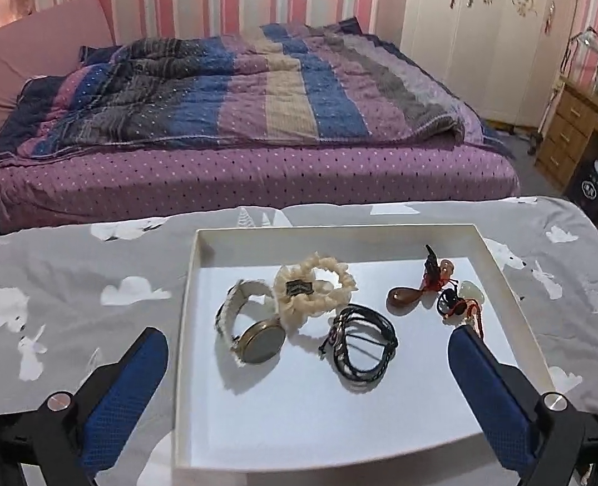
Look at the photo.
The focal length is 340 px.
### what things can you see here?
a watch, a beige scrunchie, a dark cord bracelet and some small trinkets on red string in a white tray, with a bed, a striped quilt and wooden drawers behind.

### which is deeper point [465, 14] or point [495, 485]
point [465, 14]

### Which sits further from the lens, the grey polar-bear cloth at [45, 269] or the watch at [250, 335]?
grey polar-bear cloth

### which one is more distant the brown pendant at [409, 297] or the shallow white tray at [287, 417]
brown pendant

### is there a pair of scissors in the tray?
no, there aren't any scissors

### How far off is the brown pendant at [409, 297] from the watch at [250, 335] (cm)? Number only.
16.9

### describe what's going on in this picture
a gripper's two blue-padded fingers are over a shallow white tray of small accessories on a grey patterned cloth, in a bedroom with a bed behind.

